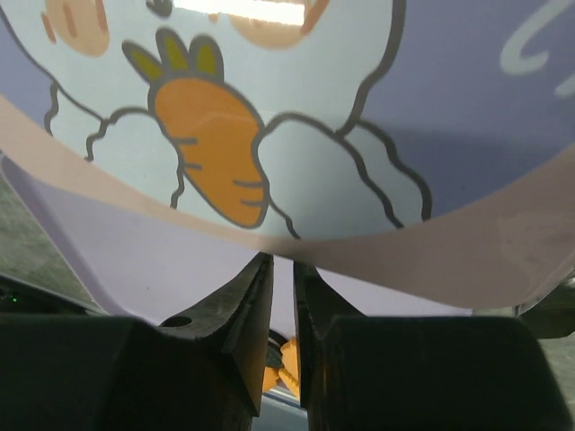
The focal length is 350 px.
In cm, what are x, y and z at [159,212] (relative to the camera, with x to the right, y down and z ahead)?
(-4.7, 0.0, 12.2)

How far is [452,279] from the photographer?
0.309 ft

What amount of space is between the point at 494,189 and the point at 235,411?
6.9 centimetres

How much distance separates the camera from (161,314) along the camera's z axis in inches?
13.38

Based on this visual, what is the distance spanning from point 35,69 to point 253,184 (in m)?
0.063

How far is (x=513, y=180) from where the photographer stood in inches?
2.60

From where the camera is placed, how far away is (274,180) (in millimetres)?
89

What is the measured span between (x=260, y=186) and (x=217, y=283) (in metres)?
0.178

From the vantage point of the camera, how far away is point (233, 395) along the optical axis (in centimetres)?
6.7

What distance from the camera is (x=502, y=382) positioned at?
3.0 cm

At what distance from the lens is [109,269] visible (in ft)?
1.032

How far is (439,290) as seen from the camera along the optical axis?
100 millimetres

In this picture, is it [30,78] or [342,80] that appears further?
[30,78]

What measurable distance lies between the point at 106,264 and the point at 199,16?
0.296 meters

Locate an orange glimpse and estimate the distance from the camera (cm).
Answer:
[286,364], 26.4 cm

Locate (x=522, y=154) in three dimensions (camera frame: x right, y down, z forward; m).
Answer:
(0.040, -0.010, 0.062)

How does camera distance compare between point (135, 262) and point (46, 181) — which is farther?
point (135, 262)

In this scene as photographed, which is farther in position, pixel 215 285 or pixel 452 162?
pixel 215 285
